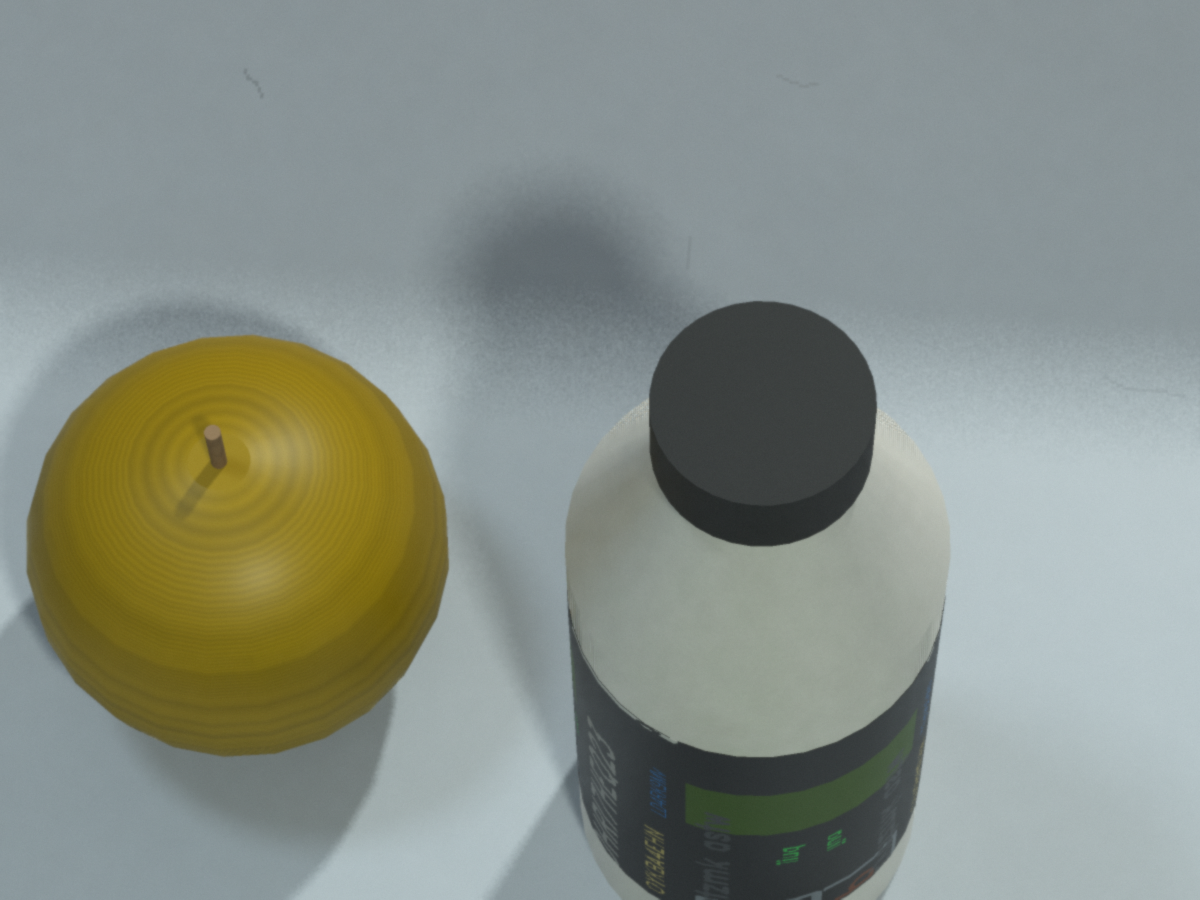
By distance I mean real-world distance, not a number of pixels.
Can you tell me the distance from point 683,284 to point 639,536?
15.6cm

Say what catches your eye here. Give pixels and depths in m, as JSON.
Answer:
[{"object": "bottle", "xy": [754, 620], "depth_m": 0.569}]

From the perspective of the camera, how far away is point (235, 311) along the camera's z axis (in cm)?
72.2

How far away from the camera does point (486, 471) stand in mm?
708

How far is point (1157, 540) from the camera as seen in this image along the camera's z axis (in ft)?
2.297

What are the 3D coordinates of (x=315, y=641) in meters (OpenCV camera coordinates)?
(-0.043, 0.029, 0.642)

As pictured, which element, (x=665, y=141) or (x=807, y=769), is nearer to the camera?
(x=807, y=769)

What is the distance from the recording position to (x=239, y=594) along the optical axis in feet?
2.090

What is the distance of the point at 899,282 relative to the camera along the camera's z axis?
0.722 metres

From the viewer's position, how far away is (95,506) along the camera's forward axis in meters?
0.644

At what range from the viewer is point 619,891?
2.206 feet

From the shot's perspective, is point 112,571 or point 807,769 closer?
point 807,769

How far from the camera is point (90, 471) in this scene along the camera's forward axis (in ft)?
2.121

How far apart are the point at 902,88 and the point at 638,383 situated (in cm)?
7.4

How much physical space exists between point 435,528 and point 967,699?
0.095 meters

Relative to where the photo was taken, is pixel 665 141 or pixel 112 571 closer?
pixel 112 571

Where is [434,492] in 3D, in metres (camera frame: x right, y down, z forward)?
(-0.026, 0.007, 0.662)

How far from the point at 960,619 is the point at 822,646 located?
125 mm
